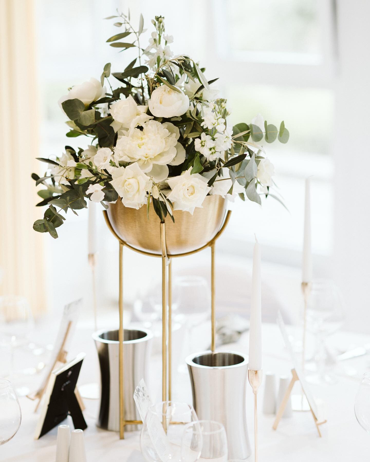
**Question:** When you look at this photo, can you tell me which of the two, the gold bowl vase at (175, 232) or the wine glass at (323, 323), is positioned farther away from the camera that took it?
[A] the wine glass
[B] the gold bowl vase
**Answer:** A

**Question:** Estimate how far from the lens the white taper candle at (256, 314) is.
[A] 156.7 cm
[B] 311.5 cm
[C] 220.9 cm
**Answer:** A

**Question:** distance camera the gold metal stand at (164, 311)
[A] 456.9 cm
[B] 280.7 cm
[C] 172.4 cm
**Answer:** C

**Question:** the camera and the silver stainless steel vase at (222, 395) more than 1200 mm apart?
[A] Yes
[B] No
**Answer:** A

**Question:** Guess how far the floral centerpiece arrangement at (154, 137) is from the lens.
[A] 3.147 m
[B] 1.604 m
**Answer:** B

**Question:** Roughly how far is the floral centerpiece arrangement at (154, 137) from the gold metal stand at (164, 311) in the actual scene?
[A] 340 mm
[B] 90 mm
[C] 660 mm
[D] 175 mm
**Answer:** A

